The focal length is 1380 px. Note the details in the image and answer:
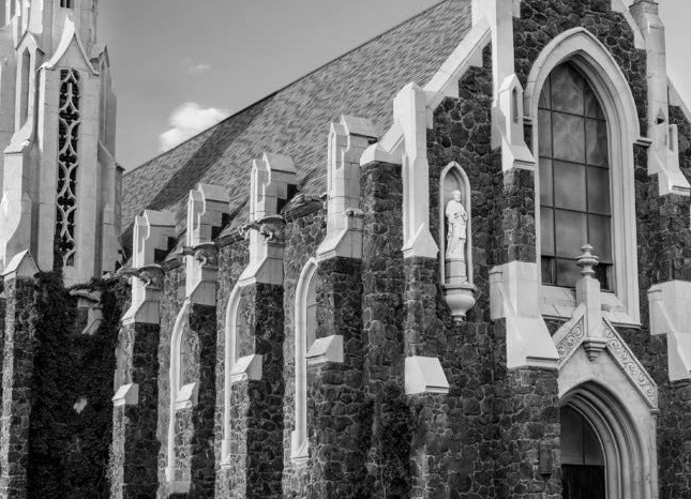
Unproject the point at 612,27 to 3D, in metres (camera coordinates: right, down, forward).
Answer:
(5.75, -4.79, 29.69)

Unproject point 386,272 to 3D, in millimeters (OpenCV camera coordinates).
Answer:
(769, 434, 26153)

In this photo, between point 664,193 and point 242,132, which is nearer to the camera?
point 664,193

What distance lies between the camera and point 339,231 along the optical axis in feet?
87.7

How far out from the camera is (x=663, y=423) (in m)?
28.2

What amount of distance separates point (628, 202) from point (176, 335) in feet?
38.1

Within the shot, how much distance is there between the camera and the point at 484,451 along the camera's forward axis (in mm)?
26120

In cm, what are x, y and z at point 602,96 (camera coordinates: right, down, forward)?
(553, -328, 2969)

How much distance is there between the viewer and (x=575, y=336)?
27287mm

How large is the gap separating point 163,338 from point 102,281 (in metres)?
3.44

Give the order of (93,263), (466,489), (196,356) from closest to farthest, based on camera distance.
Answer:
(466,489)
(196,356)
(93,263)

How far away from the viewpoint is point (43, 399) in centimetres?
3559

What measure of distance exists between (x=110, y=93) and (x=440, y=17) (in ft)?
37.5

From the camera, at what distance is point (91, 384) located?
3632 centimetres

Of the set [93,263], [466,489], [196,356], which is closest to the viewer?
[466,489]

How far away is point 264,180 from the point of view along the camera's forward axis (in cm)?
3055

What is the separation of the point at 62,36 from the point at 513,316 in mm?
18801

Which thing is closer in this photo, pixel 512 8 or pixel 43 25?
pixel 512 8

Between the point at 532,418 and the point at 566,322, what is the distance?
2.66m

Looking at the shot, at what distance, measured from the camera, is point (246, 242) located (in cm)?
3160

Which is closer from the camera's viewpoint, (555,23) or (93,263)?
(555,23)

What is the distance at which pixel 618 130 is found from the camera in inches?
1165

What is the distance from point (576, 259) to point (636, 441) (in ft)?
12.6
